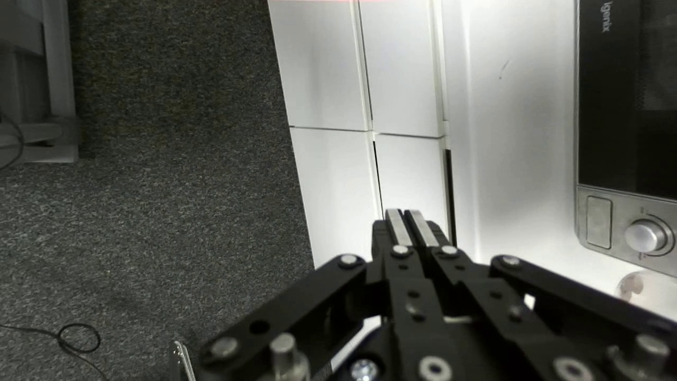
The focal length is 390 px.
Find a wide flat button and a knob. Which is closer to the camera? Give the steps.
Wide flat button: pixel (600, 222), depth: about 44.5 cm
Knob: pixel (645, 235), depth: about 39.5 cm
Comparison: 39.5 < 44.5
Answer: knob
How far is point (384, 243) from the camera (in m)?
0.141
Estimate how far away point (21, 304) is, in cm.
118.4
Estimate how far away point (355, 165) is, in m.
0.774
